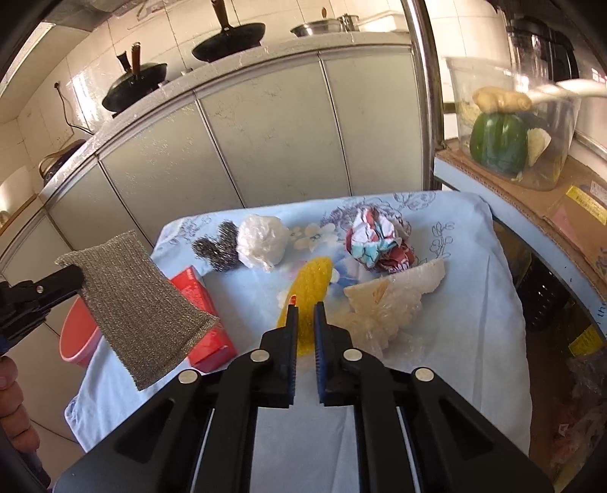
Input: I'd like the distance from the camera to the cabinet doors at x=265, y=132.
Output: 65.9 cm.
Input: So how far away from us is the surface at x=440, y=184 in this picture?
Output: 35.6 cm.
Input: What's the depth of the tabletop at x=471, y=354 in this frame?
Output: 13.7 cm.
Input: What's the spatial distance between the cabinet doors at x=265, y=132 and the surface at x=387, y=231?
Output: 61.1 cm.
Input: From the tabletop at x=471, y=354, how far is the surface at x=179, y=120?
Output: 80.6 cm.
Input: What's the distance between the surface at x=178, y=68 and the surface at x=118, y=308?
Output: 126.5 cm.
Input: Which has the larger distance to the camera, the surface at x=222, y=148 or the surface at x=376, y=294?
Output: The surface at x=222, y=148.
